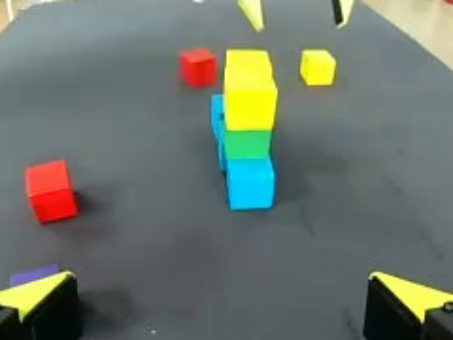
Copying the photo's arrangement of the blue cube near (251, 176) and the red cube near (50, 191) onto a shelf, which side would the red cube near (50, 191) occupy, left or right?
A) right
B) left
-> B)
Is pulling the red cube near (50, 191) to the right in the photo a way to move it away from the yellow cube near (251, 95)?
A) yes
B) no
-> B)
